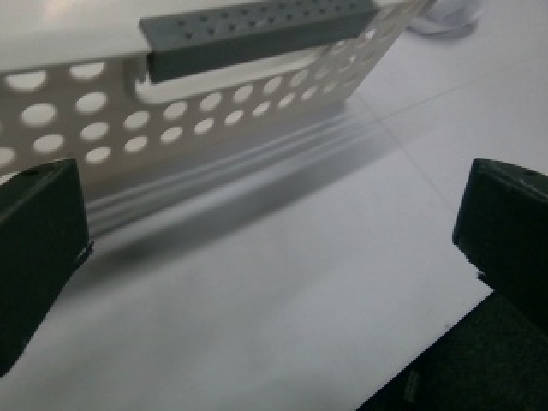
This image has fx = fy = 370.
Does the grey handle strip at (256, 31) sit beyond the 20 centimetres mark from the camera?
no
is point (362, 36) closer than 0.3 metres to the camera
yes
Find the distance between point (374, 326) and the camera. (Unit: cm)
16.2 centimetres
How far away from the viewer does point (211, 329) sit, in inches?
5.5 inches
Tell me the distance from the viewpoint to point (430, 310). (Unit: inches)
6.9 inches
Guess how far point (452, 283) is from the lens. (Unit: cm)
18.6 centimetres
